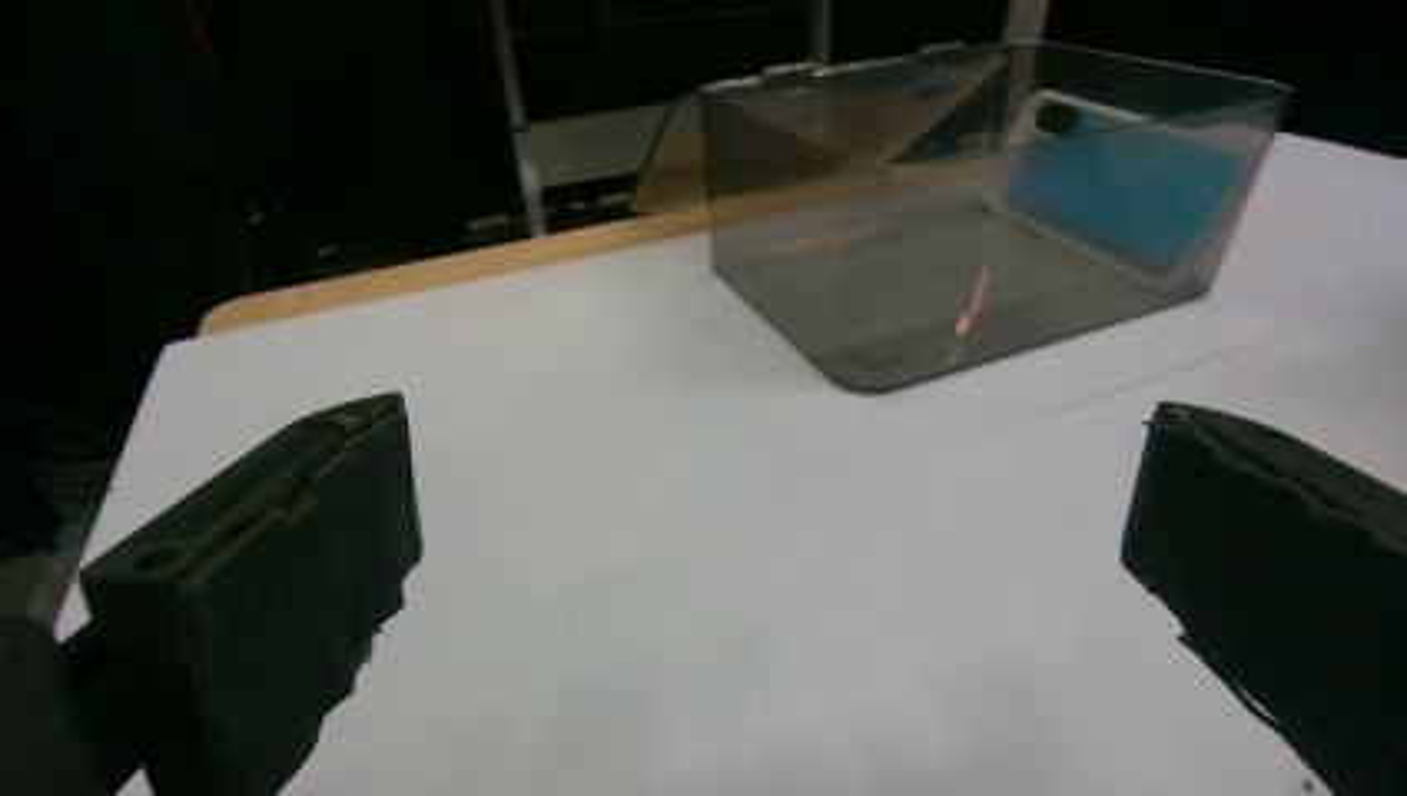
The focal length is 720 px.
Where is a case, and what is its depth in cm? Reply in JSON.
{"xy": [980, 197], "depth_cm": 27.1}
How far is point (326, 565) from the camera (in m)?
0.072
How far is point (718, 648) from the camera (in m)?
0.210
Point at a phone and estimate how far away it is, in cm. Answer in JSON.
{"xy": [1116, 184], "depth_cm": 29.6}
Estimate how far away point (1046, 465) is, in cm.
26.8
